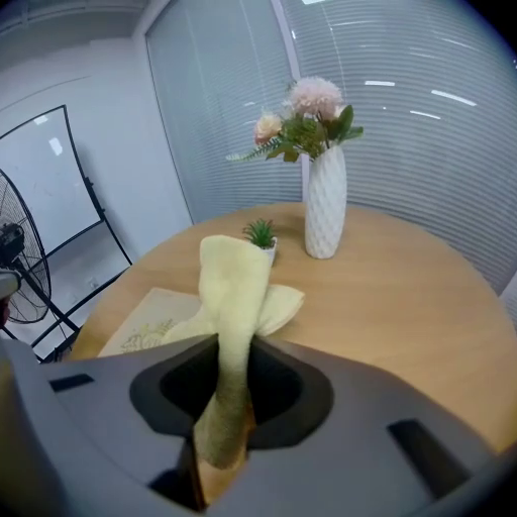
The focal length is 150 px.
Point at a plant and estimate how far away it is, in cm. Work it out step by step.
Location: (260, 232)
Edges: (245, 234), (273, 234)
Size in pixels = 273 - 245 = 28 px
Real size ≈ 5.2 cm
Depth = focal length * real size / size in pixels = 150 * 5.2 / 28 = 27.9 cm
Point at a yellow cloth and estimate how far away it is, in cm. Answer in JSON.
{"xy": [239, 307], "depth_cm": 10.1}
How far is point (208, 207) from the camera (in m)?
1.168
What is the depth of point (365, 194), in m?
0.465
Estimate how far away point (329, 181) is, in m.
0.201
